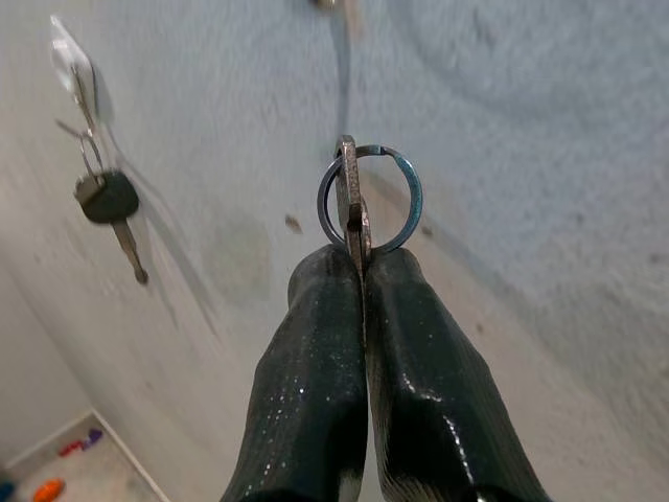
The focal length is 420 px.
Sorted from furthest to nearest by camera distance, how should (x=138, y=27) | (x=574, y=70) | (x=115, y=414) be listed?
(x=115, y=414) > (x=138, y=27) > (x=574, y=70)

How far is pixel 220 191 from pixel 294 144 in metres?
0.067

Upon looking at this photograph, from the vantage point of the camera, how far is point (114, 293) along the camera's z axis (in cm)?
43.5

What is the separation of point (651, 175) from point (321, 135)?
0.291 ft

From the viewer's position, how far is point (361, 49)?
115mm

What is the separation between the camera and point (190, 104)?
18.6 centimetres

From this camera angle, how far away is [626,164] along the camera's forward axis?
8.3 cm

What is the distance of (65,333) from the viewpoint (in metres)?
0.885

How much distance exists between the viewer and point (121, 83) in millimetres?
222

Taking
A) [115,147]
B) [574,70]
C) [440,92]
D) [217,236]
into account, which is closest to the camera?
[574,70]

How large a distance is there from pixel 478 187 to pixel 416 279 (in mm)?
31

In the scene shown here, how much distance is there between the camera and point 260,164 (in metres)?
0.168

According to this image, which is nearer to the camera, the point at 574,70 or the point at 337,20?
the point at 574,70

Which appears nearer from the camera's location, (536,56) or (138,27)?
(536,56)

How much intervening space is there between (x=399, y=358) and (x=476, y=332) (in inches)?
2.89

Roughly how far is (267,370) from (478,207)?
0.235 ft

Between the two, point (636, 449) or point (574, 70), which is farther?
point (636, 449)

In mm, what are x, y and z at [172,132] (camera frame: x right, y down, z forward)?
(-80, -56, 208)

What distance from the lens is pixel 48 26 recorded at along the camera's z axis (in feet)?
0.834

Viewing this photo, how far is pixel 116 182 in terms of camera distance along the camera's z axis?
0.878 ft

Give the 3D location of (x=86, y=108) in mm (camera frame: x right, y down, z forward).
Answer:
(-154, -85, 260)

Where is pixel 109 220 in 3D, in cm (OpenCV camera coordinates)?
(-14.5, -1.6, 27.0)
